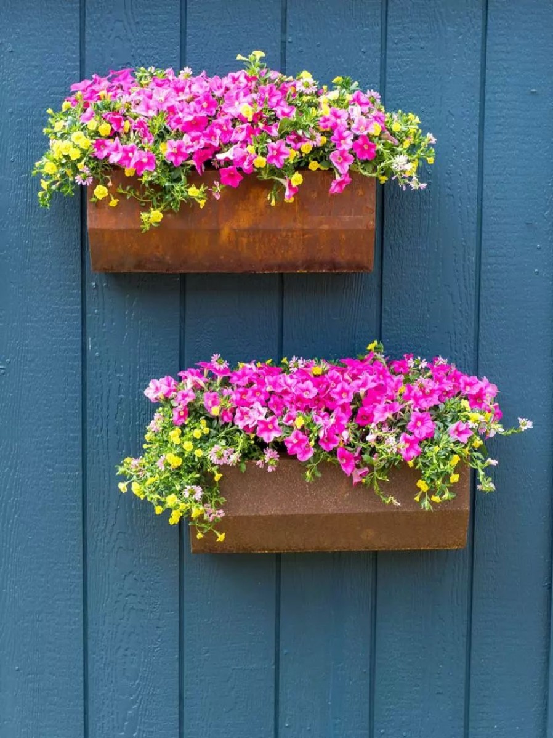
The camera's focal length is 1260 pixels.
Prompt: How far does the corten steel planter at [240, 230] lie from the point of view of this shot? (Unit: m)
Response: 2.507 m.

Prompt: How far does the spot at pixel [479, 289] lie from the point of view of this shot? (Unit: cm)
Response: 273.6 cm.

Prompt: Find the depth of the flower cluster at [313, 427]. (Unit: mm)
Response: 2483 mm.

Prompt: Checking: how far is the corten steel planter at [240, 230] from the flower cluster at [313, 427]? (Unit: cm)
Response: 41.6 cm.

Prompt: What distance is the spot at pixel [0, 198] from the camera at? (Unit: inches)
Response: 105.7 in.

